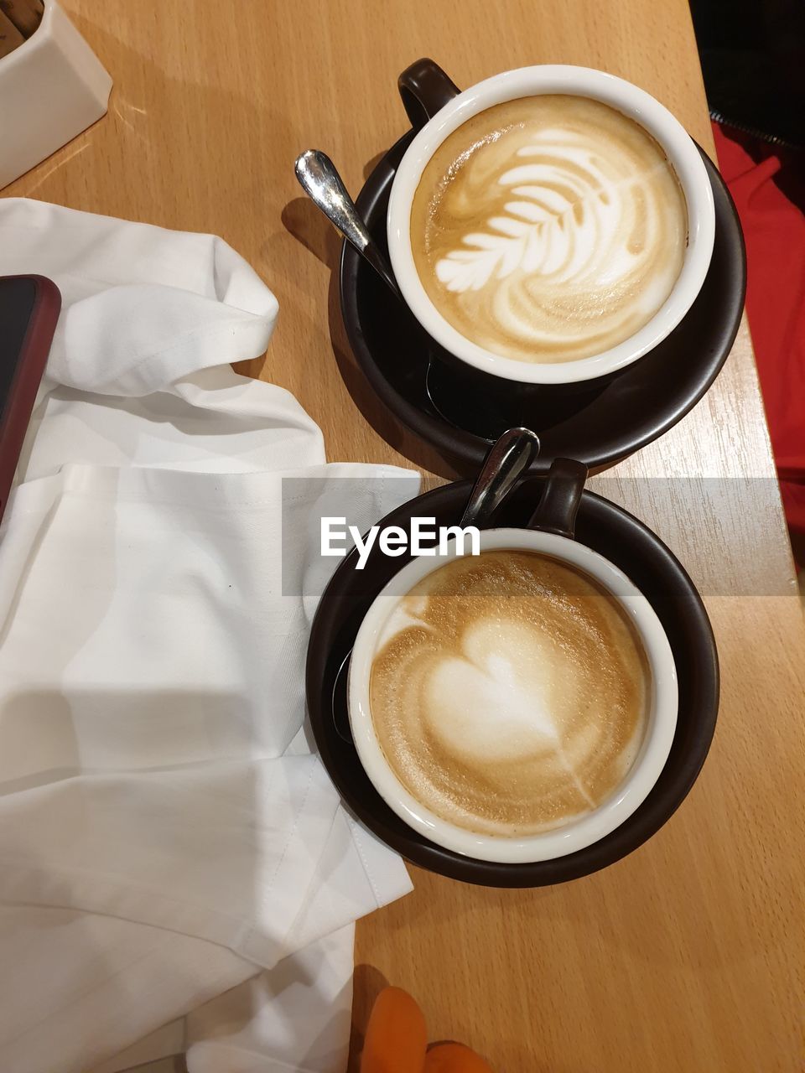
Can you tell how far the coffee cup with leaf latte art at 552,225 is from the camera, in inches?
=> 12.6 inches
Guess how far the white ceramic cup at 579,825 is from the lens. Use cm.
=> 28.7 centimetres
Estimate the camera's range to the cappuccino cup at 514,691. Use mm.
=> 303 millimetres
